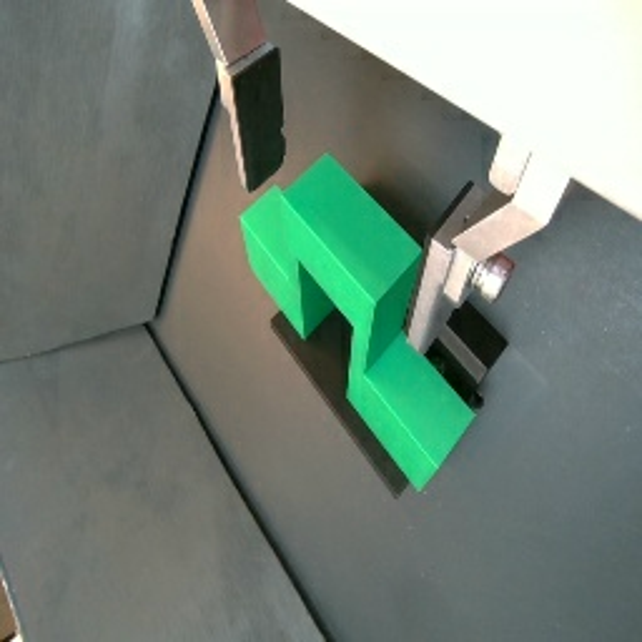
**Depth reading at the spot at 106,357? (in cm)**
42.1 cm

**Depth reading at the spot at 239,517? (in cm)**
35.5 cm

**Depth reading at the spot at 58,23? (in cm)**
29.5 cm

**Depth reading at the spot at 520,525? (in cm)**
22.4 cm

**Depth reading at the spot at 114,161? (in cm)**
34.1 cm

